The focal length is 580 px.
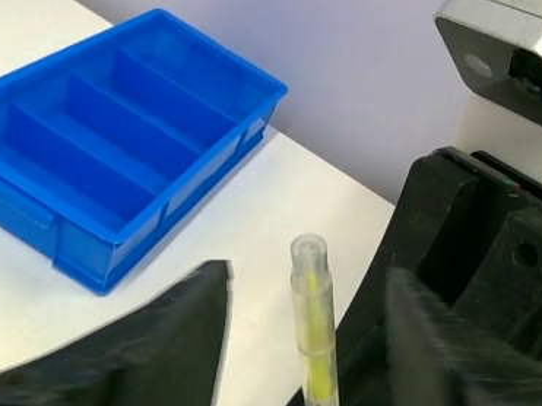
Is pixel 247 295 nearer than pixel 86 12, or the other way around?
pixel 247 295

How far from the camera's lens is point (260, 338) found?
0.55m

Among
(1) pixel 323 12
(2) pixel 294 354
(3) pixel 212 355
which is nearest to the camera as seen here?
(3) pixel 212 355

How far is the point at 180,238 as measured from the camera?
0.61 m

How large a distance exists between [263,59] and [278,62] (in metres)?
0.02

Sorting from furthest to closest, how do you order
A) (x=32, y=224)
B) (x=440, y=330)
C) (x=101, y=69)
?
(x=101, y=69)
(x=32, y=224)
(x=440, y=330)

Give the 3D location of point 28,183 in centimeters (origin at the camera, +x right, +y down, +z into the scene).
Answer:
(-19.4, -1.6, 48.2)

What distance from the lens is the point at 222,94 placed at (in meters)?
0.75

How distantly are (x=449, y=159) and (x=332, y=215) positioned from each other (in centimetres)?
53.5

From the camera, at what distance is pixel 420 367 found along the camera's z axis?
3.54 inches

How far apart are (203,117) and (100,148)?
0.400 feet

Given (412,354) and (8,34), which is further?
(8,34)

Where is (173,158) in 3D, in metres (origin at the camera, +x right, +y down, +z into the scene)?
(-0.104, -0.048, 0.635)

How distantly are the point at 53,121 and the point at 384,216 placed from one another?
1.363ft

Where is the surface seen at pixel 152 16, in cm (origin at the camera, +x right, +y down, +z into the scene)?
(-14.4, -23.0, 72.9)

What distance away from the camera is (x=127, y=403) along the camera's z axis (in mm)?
80

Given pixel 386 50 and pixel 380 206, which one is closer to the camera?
pixel 386 50

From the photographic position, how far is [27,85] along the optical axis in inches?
22.96

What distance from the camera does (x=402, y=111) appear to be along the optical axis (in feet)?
2.46

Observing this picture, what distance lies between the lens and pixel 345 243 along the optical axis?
27.13 inches

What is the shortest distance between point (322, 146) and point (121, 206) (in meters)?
0.34

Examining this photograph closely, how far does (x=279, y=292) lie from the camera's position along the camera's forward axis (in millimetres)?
601

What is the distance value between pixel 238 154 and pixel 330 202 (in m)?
0.14
